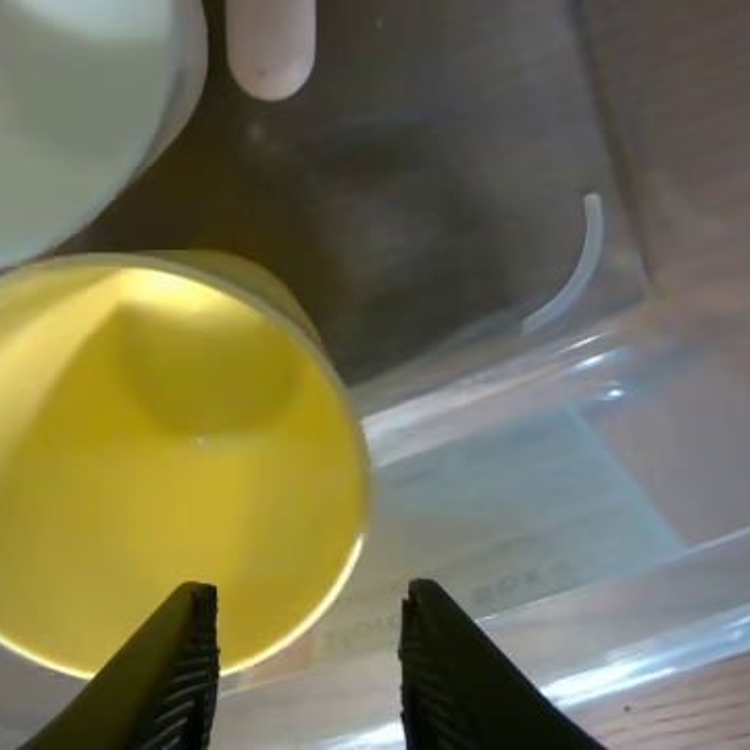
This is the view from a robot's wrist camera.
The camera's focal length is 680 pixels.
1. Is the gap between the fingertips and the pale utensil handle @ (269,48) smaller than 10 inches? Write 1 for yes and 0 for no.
1
